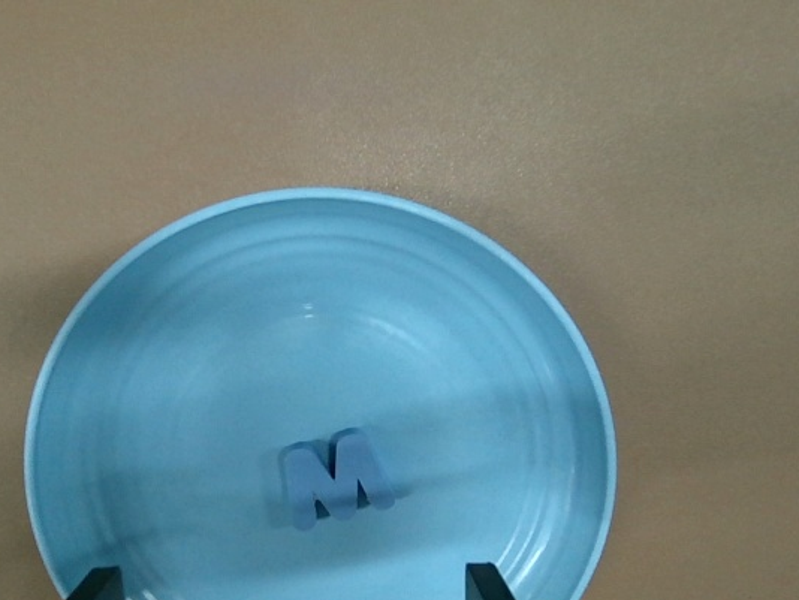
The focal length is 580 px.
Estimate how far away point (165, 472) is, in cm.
21.1
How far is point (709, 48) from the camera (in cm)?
18.7
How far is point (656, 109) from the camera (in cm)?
19.1
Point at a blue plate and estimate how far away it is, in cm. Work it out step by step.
Position in the image: (289, 317)
Endpoints: (26, 453), (614, 453)
Size in the image = 614 - 26 = 588 px
True size ≈ 19.2 cm
Distance from the camera = focal length * true size / size in the image = 580 * 19.2 / 588 = 18.9 cm
